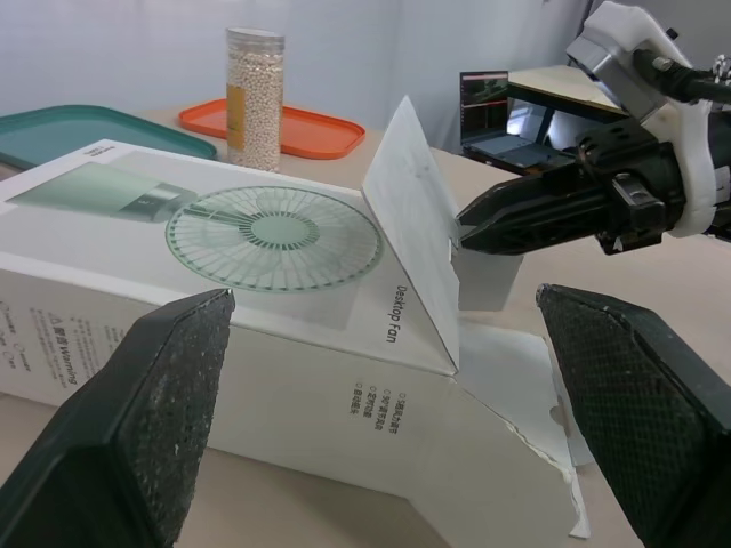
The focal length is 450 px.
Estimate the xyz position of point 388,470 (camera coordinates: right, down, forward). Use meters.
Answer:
(0.010, 0.087, 0.197)

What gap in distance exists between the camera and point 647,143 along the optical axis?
0.683ft

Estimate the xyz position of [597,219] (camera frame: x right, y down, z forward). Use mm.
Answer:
(113, -26, 217)

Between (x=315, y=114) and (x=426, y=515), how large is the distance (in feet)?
2.019

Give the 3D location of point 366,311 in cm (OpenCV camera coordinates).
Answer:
(0.0, 1.6, 18.5)

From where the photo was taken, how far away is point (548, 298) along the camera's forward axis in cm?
10.0

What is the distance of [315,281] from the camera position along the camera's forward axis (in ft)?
0.648

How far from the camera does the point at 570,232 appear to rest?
224 mm

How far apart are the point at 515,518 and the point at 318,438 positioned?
86 millimetres

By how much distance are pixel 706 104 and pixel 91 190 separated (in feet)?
0.982

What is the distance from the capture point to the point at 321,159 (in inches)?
22.03

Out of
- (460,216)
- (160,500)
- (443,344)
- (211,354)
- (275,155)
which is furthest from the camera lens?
(275,155)

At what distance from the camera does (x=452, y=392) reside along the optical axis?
0.550 feet

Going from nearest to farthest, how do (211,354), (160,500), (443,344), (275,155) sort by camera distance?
(160,500), (211,354), (443,344), (275,155)

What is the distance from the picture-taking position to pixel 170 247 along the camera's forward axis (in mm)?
202

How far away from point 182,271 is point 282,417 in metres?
0.075

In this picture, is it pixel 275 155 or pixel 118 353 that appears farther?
pixel 275 155

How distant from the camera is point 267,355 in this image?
0.174 m

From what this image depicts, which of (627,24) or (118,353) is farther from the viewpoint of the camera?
(627,24)

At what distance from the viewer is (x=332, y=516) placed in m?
0.193

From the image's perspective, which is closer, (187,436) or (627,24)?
(187,436)

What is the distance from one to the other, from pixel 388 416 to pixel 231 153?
378 mm
